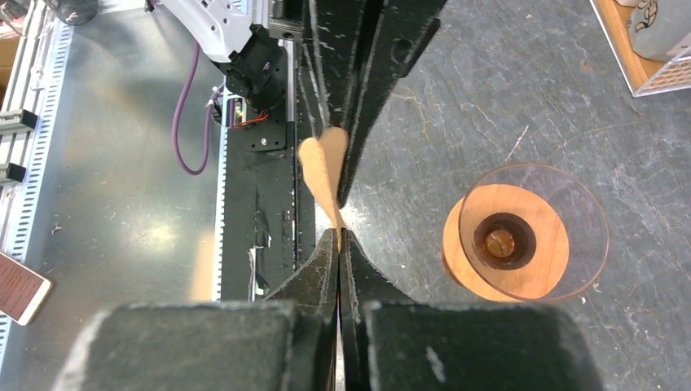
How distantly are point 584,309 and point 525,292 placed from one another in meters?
0.185

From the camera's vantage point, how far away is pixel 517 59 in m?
0.560

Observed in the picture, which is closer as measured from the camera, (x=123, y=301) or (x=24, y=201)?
(x=123, y=301)

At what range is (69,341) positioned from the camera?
532 mm

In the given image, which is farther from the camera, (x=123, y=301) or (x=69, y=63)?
(x=69, y=63)

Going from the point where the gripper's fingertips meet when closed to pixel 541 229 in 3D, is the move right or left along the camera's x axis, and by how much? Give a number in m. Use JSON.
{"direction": "right", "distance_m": 0.200}

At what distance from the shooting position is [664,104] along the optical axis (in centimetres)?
50.6

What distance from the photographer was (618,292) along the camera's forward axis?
44.8 cm

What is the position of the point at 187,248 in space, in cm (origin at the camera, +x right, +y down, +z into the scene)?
(-24.5, 8.1, 54.9)

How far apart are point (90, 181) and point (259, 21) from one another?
0.416 m

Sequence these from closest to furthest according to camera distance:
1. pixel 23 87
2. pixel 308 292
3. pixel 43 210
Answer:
pixel 308 292
pixel 43 210
pixel 23 87

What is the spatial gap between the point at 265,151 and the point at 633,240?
0.539 metres

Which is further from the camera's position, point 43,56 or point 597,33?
point 43,56

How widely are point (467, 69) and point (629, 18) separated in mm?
243

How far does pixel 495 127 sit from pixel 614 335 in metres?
0.315

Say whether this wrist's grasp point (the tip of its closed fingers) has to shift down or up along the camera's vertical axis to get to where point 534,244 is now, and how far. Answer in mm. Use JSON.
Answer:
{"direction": "down", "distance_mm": 31}

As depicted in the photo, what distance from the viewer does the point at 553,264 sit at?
1.112 feet

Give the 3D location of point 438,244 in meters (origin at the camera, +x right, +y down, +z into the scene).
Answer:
(0.134, 0.069, 0.498)

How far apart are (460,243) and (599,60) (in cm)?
42.4

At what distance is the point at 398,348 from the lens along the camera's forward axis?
0.104 feet

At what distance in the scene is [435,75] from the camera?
1.884ft

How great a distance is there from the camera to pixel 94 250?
1.873ft

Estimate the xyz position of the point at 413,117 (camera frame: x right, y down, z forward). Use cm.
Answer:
(11.0, -12.5, 55.8)

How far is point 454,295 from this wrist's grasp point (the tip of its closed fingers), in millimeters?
379

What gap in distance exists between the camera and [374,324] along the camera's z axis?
1.35 inches

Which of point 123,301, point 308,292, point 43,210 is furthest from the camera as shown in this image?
point 43,210

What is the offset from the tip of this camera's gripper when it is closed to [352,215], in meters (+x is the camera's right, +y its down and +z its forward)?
(0.015, 0.011, 0.378)
